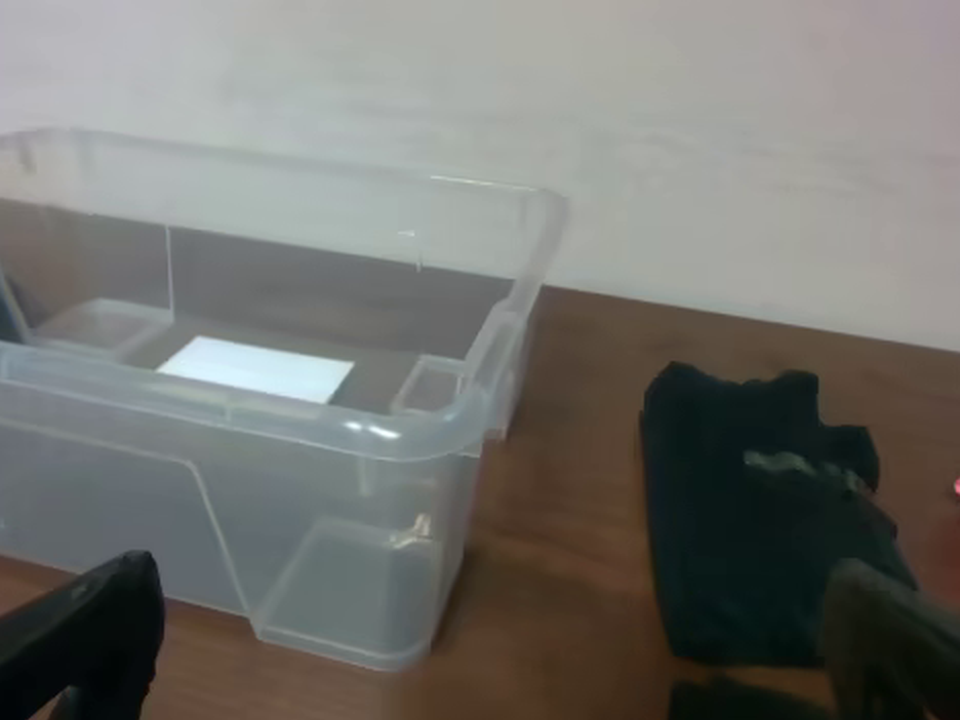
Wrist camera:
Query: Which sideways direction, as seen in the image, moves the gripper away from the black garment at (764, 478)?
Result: Left.
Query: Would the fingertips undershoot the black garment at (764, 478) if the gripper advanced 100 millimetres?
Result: Yes.
